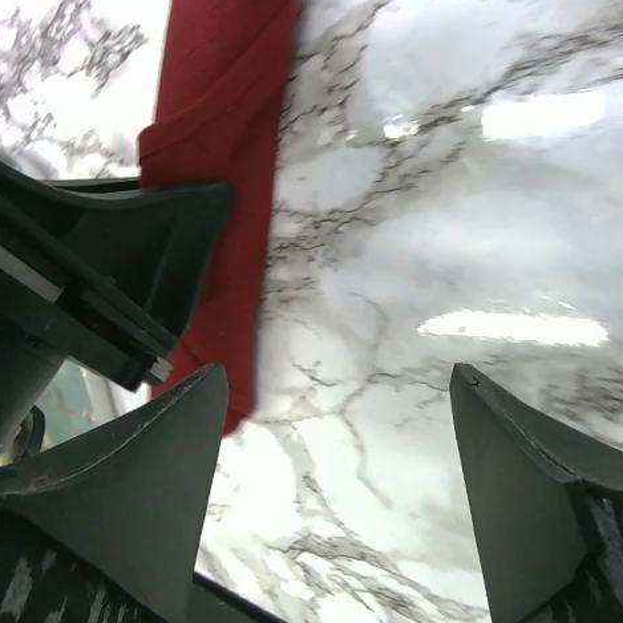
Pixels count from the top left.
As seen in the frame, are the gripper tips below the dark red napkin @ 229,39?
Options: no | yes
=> yes
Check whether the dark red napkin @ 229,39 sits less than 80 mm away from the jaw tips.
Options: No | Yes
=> No
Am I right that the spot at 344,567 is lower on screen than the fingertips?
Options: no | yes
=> yes
